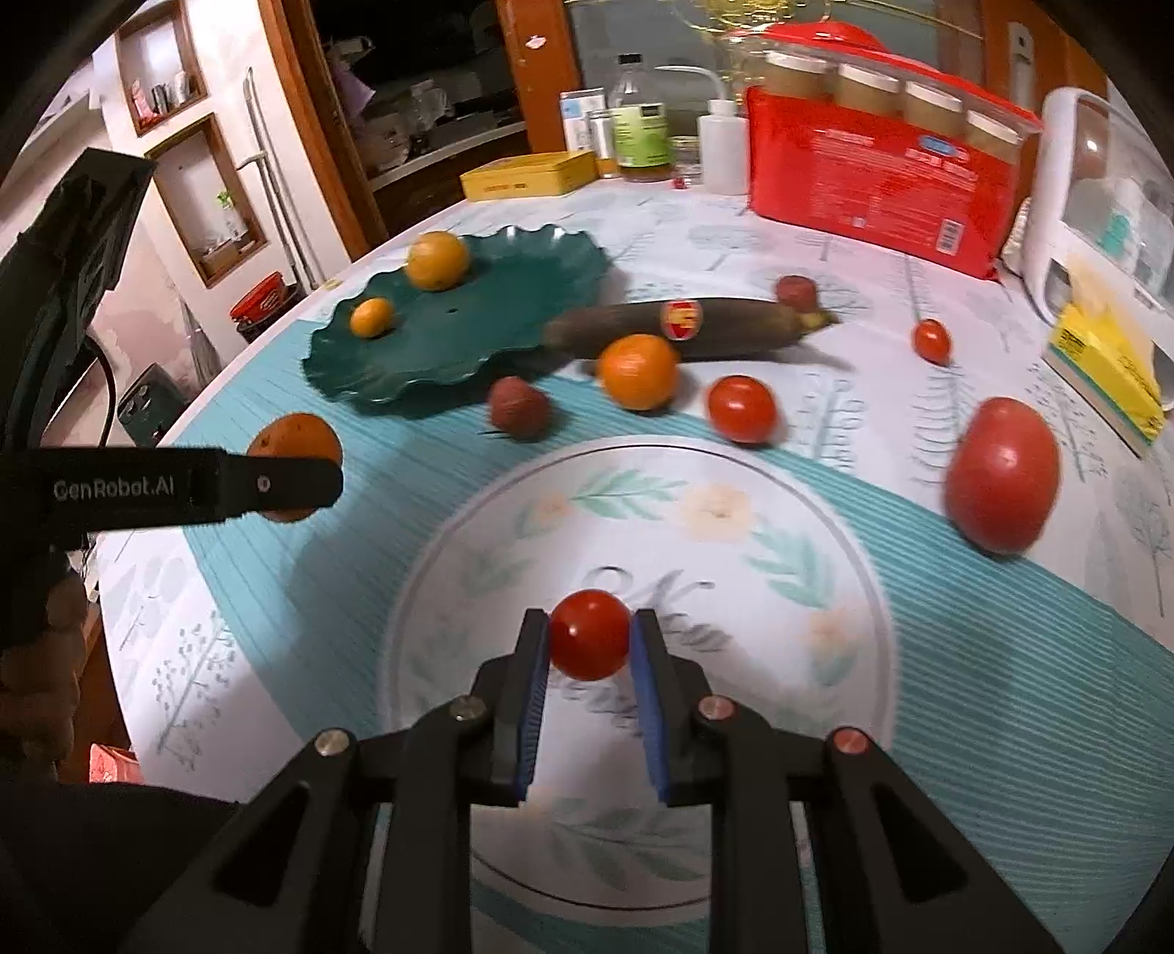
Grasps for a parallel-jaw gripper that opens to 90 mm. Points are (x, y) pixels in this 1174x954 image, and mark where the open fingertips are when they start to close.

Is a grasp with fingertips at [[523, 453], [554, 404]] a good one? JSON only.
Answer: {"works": true}

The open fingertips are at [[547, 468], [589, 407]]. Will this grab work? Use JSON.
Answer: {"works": false, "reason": "misses"}

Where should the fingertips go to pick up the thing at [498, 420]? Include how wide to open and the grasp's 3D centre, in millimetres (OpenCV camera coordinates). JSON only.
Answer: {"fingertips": [[478, 399], [575, 454]], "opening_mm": 75, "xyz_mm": [-34, -41, 222]}

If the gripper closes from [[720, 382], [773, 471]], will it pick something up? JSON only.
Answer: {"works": true}

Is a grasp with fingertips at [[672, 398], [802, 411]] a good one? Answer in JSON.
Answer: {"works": false, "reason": "blocked"}

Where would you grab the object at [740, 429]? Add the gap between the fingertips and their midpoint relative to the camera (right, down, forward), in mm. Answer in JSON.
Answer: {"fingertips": [[709, 379], [770, 478]], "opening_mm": 70, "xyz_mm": [70, -38, 202]}

